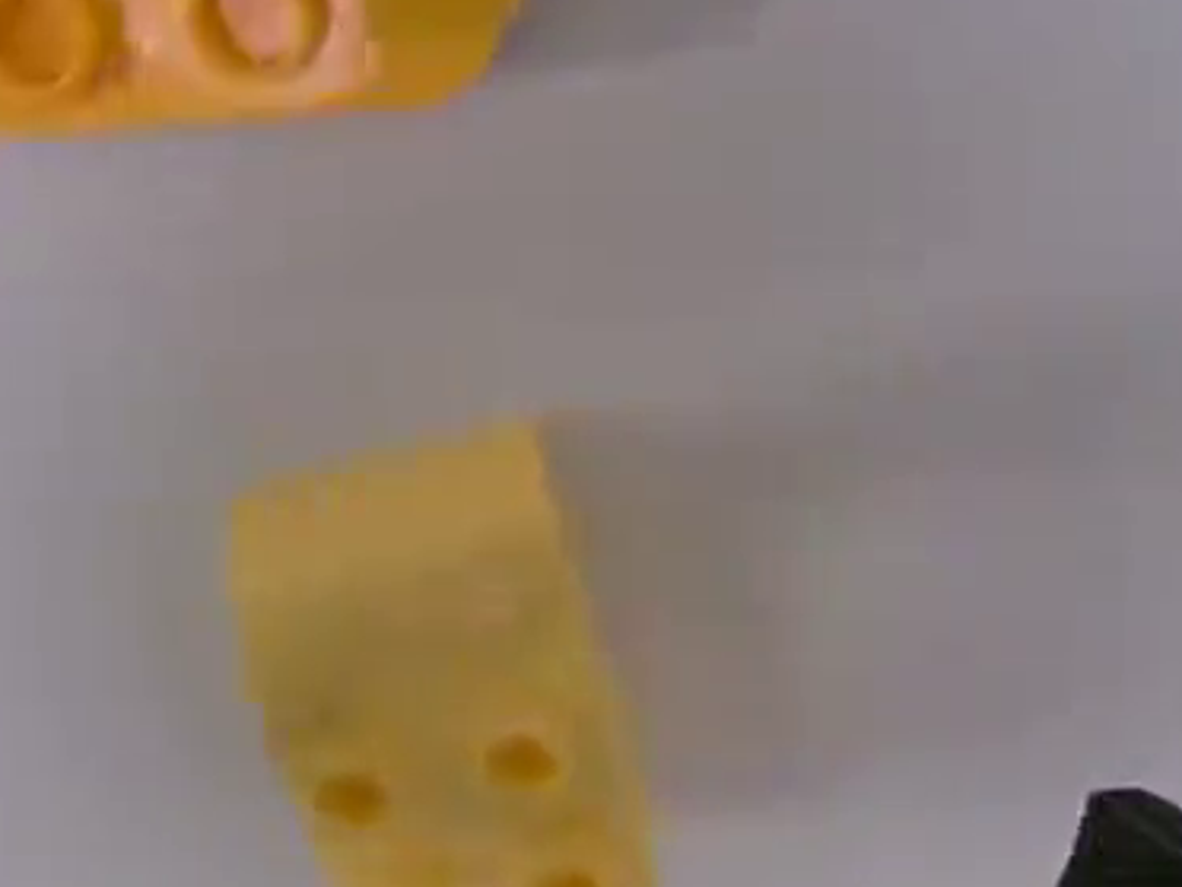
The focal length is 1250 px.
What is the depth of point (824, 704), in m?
0.134
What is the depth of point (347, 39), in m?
0.088
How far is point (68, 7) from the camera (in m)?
0.086
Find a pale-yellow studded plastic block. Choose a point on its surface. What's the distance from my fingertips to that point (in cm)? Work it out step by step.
Where the fingertips would meet: at (480, 869), depth ≈ 9.5 cm
Pale-yellow studded plastic block: at (427, 675), depth ≈ 11.3 cm
Forward = object depth − fingertip depth = 11.3 − 9.5 = 1.8 cm
Right of the fingertips ≈ -0.5 cm
Down from the fingertips ≈ -1.1 cm
Straight-line distance = √(forward² + right² + down²) = √(1.8² + (-0.5)² + (-1.1)²) = 2.2 cm
